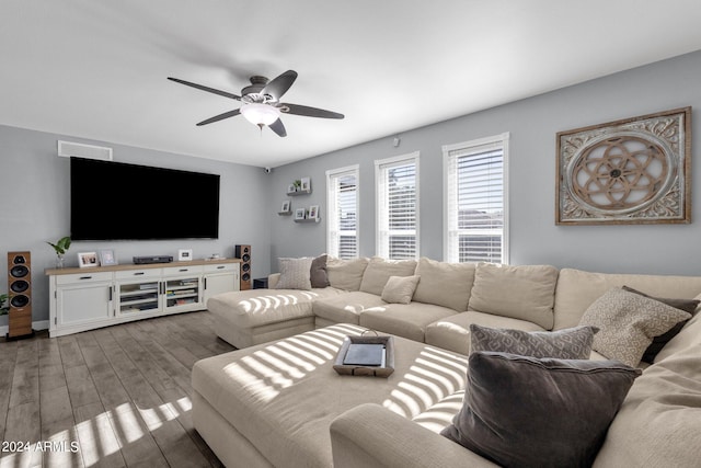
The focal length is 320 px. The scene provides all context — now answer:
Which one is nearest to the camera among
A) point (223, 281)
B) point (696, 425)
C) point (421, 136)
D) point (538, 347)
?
point (696, 425)

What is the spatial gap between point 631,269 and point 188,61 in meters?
3.74

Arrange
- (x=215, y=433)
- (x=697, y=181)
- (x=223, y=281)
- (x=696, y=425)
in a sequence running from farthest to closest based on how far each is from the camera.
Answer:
(x=223, y=281) → (x=697, y=181) → (x=215, y=433) → (x=696, y=425)

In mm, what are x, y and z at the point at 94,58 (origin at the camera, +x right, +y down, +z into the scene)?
(-1866, -1279, 2354)

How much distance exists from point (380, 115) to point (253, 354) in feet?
8.92

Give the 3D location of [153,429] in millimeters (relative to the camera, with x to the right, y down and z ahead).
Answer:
(-1233, 1223, 2023)

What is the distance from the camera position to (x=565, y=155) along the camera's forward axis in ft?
9.23

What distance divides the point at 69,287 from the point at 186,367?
2.21 metres

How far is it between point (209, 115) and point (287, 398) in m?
3.16

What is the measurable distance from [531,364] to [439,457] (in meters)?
0.33

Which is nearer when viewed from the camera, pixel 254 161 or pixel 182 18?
pixel 182 18

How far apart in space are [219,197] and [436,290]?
4.14 metres

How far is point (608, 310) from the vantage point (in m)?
1.91

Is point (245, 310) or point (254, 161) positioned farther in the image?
point (254, 161)

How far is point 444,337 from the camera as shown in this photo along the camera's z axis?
2.45 metres

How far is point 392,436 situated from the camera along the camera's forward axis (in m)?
0.90

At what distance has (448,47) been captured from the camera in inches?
87.3

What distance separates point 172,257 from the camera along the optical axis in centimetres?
501

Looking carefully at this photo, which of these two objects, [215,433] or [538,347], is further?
[215,433]

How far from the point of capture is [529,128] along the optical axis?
3047mm

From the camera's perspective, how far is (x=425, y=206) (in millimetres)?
3830

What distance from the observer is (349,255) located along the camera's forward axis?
4.89 m

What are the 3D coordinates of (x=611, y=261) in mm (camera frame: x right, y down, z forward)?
(2123, 223, 2621)
